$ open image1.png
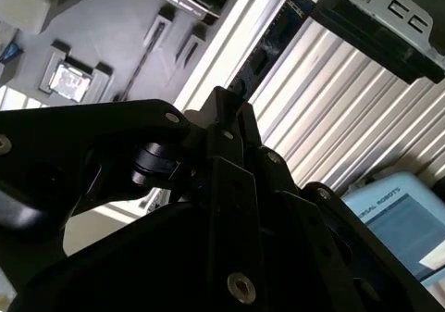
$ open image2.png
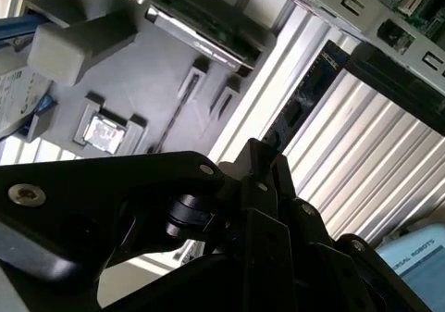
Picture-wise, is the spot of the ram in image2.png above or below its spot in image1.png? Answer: below
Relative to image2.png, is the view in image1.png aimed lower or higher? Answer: lower
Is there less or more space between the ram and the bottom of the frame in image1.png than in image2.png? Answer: more
